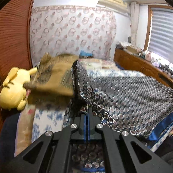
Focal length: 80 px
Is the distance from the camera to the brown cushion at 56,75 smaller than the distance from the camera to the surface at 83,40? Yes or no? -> Yes.
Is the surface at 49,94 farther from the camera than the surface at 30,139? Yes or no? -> No.
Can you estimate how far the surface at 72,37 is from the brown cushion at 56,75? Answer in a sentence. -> Measured point to point, the brown cushion at 56,75 and the surface at 72,37 are 1885 millimeters apart.
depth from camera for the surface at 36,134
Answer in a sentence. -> The depth at the surface at 36,134 is 147 millimeters.
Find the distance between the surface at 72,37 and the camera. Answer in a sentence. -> The surface at 72,37 lies at roughly 1707 millimeters from the camera.
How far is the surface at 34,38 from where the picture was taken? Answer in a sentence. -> The camera is separated from the surface at 34,38 by 1446 millimeters.
